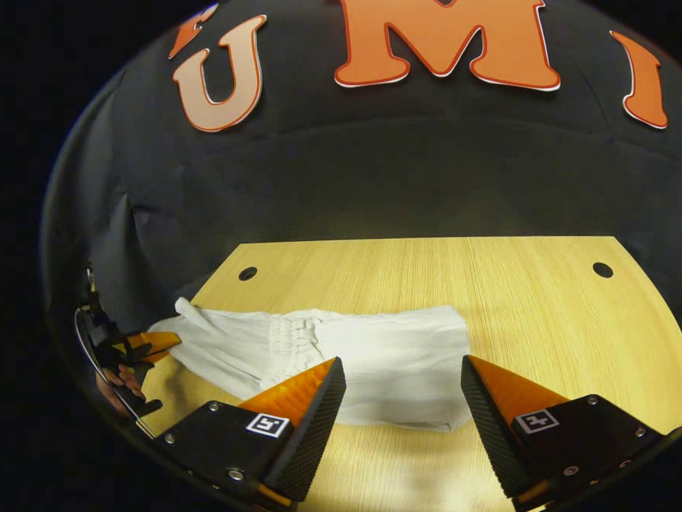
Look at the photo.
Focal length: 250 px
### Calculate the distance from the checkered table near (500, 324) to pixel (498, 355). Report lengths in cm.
I can't spot any checkered table.

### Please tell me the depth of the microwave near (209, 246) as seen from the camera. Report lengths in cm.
I can't see the microwave here.

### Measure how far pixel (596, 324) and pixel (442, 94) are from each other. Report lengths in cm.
roughly 54 centimetres

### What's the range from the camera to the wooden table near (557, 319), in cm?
roughly 29 centimetres

